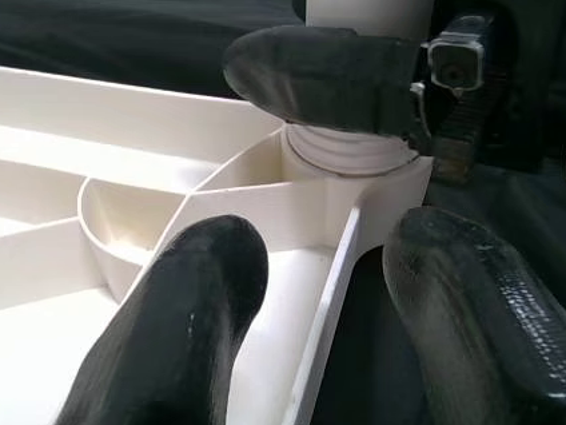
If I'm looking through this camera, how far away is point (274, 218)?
about 17.7 cm
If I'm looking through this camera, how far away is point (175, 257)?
about 7.6 cm
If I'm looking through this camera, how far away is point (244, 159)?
about 18.8 cm
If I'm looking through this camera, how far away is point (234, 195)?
about 17.9 cm
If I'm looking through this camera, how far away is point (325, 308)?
about 13.6 cm
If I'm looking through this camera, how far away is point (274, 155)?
about 19.2 cm
